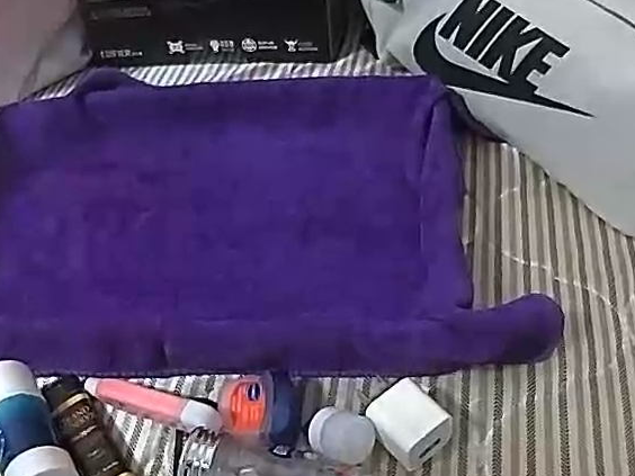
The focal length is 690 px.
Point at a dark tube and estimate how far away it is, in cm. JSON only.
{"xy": [95, 441], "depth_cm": 30.4}
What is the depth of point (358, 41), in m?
0.544
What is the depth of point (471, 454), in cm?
31.1
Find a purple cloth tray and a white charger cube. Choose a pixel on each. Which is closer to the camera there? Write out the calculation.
Purple cloth tray: at (188, 225), depth ≈ 40.2 cm
White charger cube: at (410, 422), depth ≈ 29.5 cm
Compare the depths: 29.5 < 40.2
Closer: white charger cube
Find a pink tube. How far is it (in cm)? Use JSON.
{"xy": [154, 402], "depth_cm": 30.5}
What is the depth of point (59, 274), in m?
0.379
